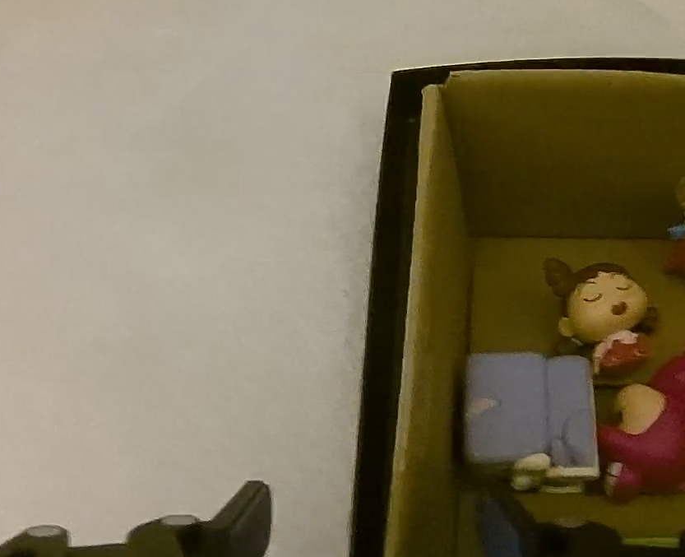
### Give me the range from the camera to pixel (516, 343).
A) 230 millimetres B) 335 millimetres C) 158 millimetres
A)

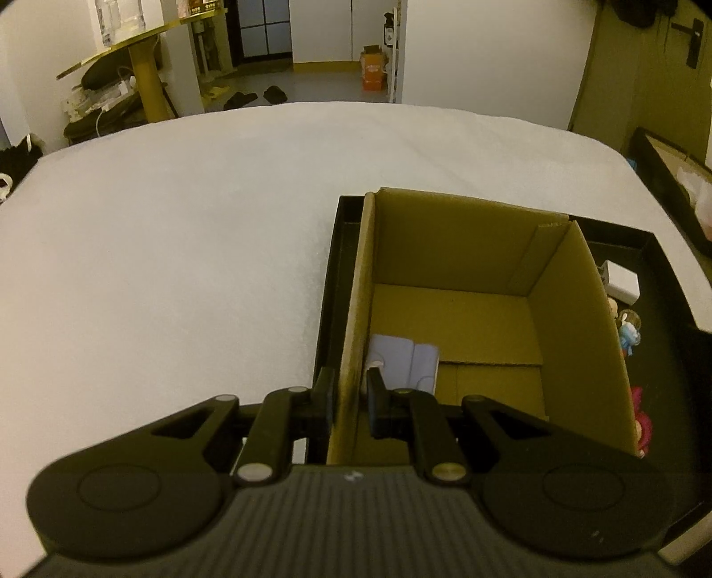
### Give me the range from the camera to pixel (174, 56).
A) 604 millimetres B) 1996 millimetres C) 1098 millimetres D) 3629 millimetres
C)

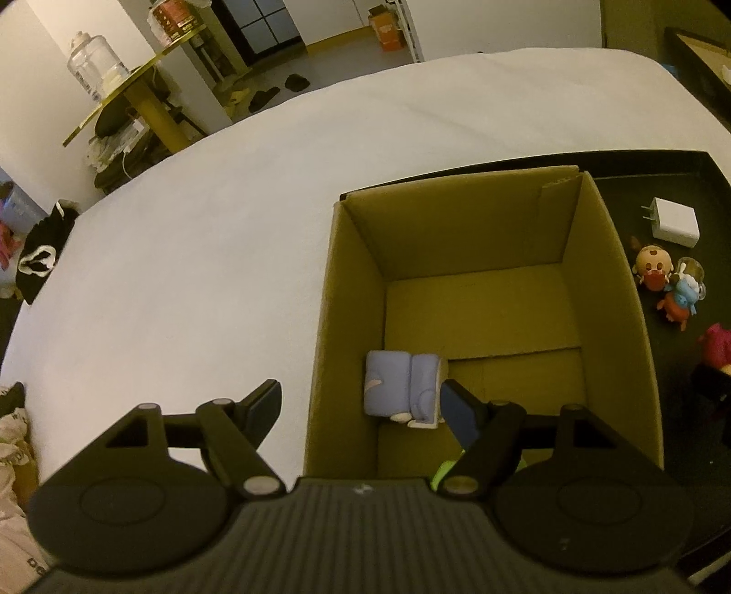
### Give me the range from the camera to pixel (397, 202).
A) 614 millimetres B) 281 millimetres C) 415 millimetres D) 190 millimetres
D)

